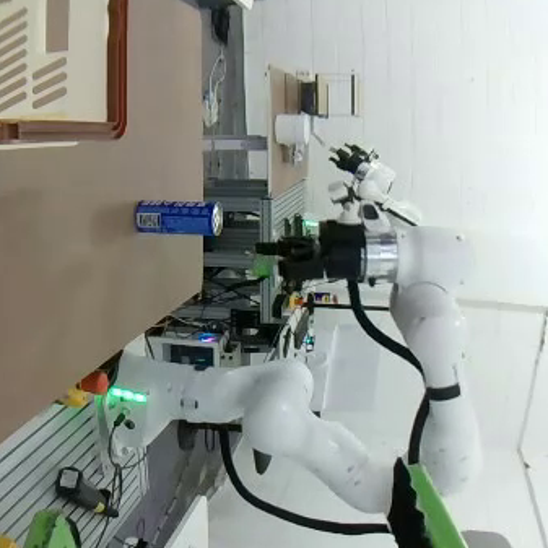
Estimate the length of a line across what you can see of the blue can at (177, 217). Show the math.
Real span ≈ 13.6 cm
Endpoints: (135, 217), (221, 219)
Span in the image = √((221 - 135)² + (219 - 217)²) = 86 px
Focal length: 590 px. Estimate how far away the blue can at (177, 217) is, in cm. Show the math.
Distance = focal length · real span / span in the image = 590 · 13.6 / 86 = 93.3 cm
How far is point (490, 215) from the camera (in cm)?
402.3
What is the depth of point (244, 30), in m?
4.015
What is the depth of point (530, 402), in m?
4.421
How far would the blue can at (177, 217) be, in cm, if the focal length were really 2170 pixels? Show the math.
Distance = focal length · real span / span in the image = 2170 · 13.6 / 86 = 343.2 cm
